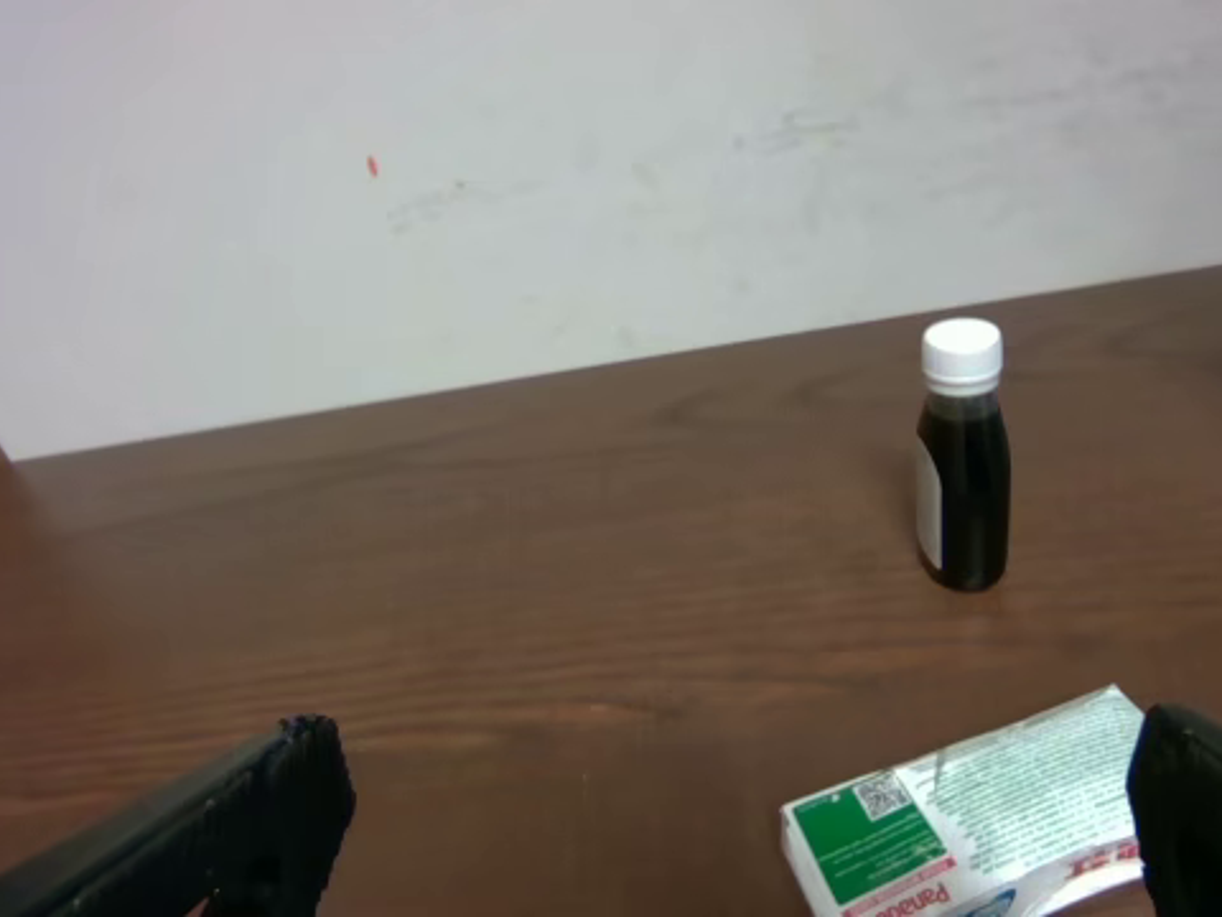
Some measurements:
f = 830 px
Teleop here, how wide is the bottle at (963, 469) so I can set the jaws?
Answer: approx. 3.5 cm
